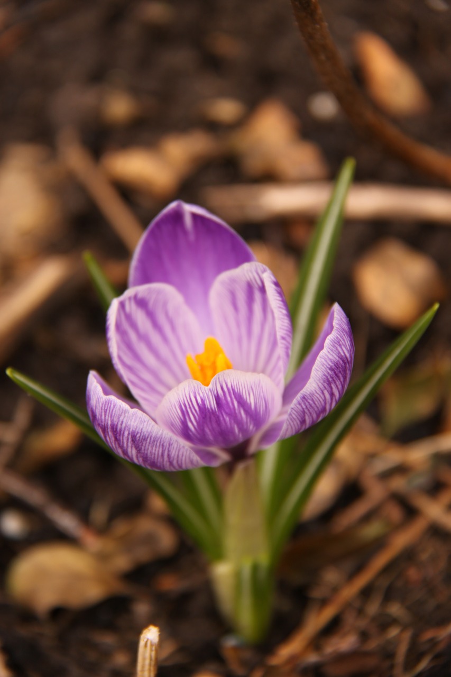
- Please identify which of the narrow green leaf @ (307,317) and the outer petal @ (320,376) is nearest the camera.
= outer petal
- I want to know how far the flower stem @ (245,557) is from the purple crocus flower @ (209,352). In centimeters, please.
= 4.2
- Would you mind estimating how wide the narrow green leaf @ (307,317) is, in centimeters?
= 0.5
